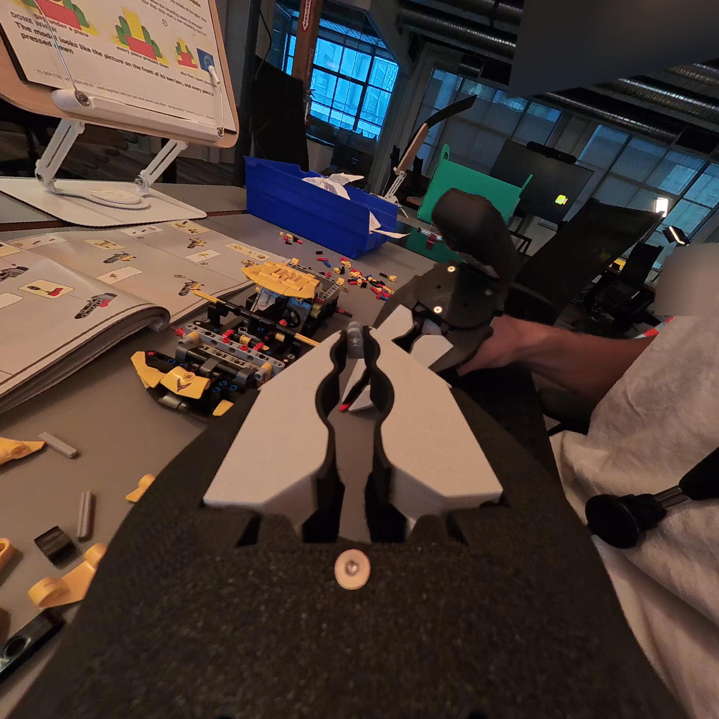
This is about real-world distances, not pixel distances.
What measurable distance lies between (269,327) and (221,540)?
220 millimetres

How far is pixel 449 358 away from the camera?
24.0cm

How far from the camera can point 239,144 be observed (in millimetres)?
770

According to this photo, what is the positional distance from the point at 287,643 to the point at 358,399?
0.21 m

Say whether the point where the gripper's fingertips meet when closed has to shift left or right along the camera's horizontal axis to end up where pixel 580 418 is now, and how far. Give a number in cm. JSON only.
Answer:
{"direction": "right", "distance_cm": 29.7}

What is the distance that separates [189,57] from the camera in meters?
0.42

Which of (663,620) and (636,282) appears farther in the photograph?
(636,282)

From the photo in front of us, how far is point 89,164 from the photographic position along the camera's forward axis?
2.33 metres

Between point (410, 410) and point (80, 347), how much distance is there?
237 mm

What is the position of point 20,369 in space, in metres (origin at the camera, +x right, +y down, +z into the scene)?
(-0.202, 0.006, 0.180)

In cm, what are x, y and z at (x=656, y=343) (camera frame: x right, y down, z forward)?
(26.8, -1.4, 27.2)

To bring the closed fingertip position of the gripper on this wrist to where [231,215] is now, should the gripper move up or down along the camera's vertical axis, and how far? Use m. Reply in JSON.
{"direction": "up", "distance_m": 0.275}

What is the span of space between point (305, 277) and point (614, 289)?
13.033ft

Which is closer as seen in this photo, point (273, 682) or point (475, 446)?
point (273, 682)

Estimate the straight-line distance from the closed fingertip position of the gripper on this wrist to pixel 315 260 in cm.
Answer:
43.4

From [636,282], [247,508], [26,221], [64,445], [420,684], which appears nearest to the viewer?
[420,684]

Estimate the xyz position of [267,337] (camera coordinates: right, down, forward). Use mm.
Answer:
(-79, -18, 259)

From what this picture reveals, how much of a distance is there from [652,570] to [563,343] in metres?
0.21

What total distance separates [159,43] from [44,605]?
58.4 centimetres

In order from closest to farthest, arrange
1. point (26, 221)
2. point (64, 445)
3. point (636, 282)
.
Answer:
point (64, 445) < point (26, 221) < point (636, 282)

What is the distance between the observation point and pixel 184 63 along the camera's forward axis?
0.42 m

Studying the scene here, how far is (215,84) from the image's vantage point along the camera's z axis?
1.529 ft

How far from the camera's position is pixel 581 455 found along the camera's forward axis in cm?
28.2

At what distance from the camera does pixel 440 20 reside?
15.253 feet

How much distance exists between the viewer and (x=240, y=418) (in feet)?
0.28

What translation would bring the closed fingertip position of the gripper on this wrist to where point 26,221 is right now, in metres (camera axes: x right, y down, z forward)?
(-0.383, -0.144, 0.195)

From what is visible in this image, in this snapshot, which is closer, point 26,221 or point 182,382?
point 182,382
